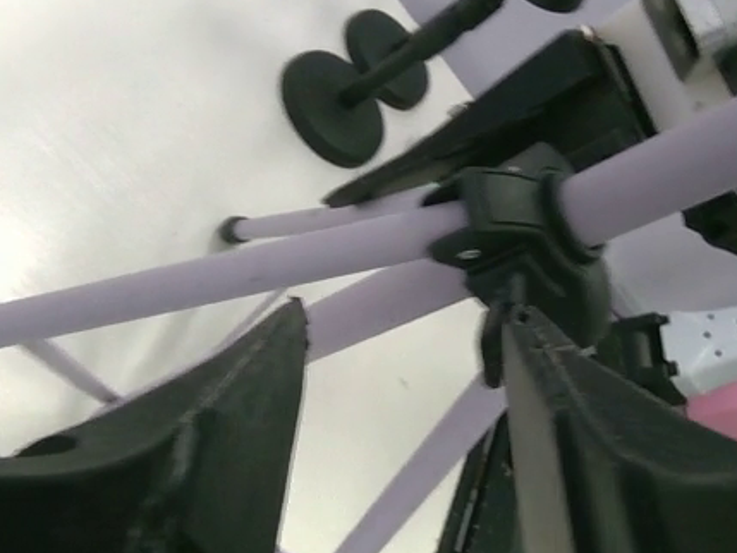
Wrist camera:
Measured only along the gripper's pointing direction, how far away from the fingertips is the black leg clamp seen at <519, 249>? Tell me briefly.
The black leg clamp seen at <519, 249> is 22 mm ahead.
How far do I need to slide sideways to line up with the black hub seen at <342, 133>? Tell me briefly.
Just about 74 mm to the left.
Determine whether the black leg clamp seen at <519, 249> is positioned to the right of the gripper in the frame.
Yes.
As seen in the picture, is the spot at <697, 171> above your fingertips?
Yes.
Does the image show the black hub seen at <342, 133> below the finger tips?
No.
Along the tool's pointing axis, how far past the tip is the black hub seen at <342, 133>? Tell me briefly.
354 mm.
